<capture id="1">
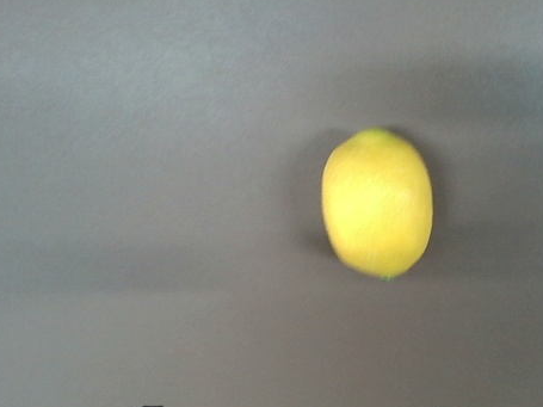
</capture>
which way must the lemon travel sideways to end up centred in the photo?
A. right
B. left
B.
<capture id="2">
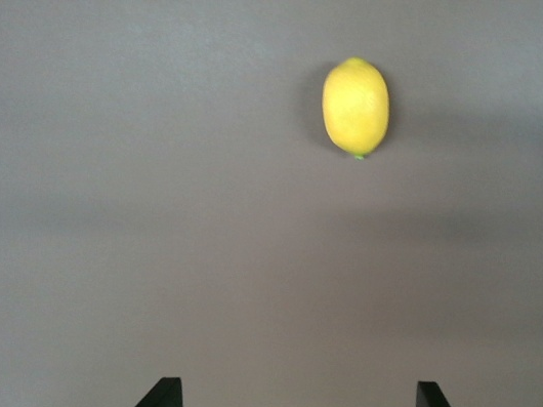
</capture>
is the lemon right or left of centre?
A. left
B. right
B.
